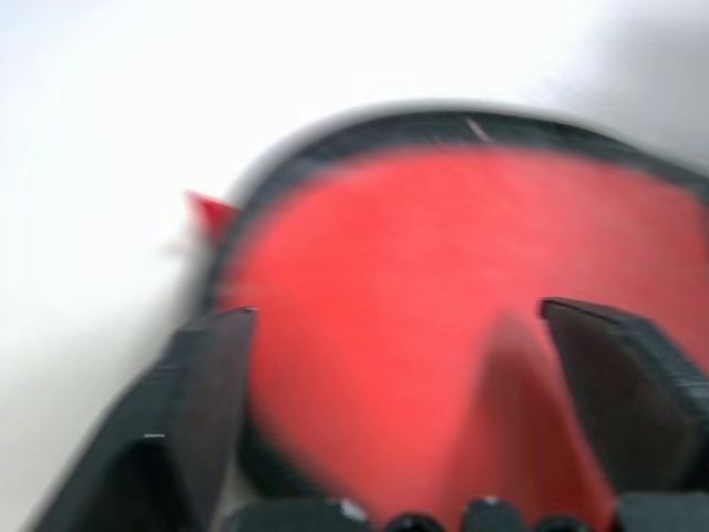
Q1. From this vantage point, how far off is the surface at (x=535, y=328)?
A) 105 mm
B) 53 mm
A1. A

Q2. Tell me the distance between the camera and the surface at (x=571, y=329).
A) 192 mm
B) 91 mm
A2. B

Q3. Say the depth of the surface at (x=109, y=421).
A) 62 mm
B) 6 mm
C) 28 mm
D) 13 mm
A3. A

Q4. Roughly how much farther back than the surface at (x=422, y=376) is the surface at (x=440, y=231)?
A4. 21 mm.

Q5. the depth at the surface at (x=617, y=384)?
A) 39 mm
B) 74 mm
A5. B

